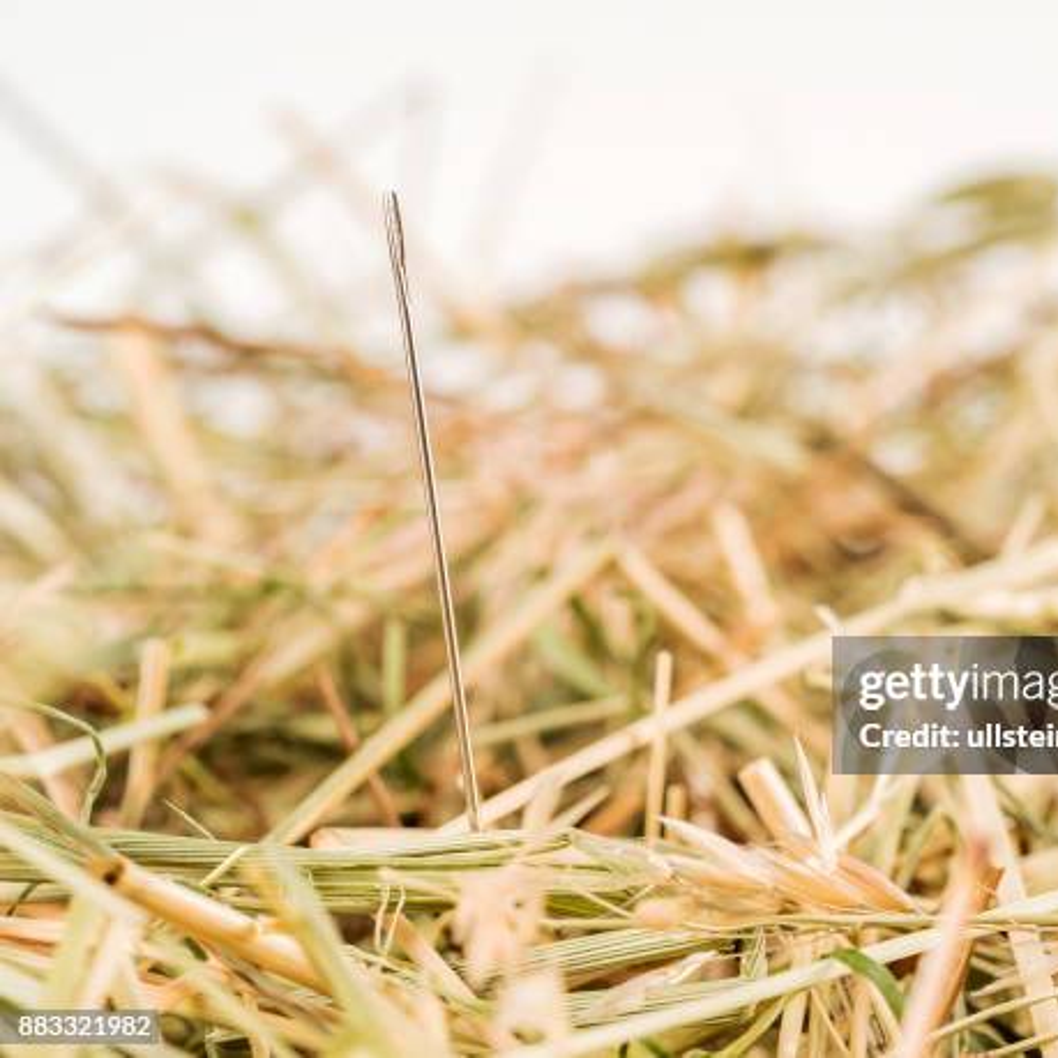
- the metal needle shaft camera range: 0.122m.
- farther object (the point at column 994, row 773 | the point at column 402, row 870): The point at column 994, row 773.
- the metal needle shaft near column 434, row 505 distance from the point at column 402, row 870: 0.021m.
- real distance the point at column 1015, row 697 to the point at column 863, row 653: 0.014m.
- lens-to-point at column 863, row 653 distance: 0.150m.
